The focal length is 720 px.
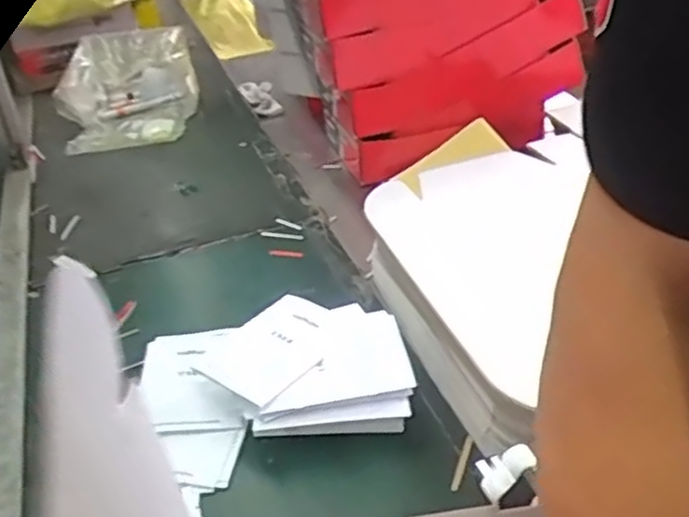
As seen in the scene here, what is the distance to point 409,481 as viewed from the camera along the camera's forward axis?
2.119 ft

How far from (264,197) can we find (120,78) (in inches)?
19.55

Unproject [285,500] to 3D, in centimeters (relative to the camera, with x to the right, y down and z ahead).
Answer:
(-5.2, 21.2, 63.0)

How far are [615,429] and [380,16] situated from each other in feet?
2.696

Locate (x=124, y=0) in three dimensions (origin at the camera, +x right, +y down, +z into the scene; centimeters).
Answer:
(-49.7, -58.4, 162.7)

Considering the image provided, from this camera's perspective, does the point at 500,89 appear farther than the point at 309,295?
Yes

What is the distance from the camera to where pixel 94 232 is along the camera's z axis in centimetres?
103.5

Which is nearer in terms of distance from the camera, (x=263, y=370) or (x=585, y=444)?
(x=585, y=444)

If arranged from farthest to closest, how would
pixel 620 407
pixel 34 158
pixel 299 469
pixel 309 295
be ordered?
1. pixel 34 158
2. pixel 309 295
3. pixel 299 469
4. pixel 620 407

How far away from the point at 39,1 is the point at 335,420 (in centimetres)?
144.4

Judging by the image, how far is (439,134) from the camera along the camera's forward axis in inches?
44.23

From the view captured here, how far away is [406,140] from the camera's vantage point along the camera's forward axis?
111.8 cm

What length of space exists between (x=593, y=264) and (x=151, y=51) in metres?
1.290

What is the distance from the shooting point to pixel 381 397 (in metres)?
0.651

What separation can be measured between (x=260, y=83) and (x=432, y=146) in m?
0.607

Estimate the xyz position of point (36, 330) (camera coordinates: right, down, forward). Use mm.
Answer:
(-361, 85, 845)

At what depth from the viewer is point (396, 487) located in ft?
2.102

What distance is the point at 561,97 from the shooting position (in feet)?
3.710

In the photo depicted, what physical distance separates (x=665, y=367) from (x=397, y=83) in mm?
859

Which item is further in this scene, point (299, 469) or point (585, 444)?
point (299, 469)

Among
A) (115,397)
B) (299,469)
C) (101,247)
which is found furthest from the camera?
(101,247)

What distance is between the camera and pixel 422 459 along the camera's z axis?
0.657 metres

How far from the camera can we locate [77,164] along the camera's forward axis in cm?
125.3
